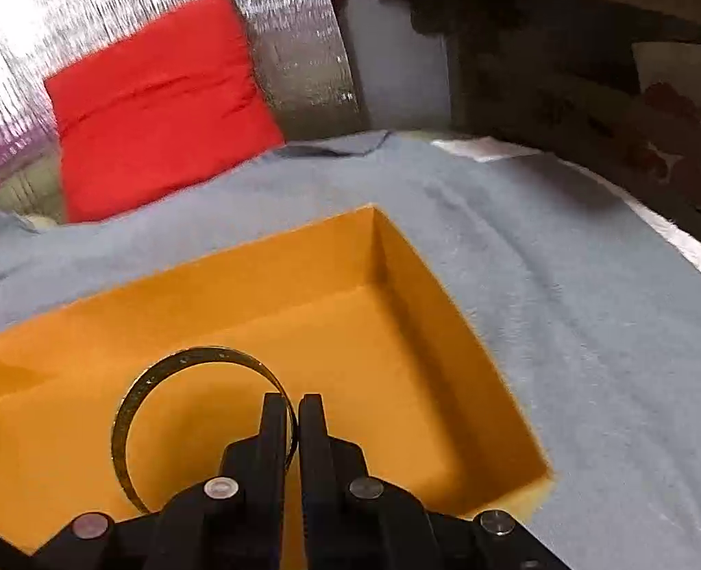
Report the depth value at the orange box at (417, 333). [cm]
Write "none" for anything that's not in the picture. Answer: about 24.8 cm
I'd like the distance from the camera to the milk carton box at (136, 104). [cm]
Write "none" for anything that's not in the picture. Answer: none
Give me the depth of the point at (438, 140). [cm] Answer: about 50.3 cm
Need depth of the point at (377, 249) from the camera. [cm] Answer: about 28.5 cm
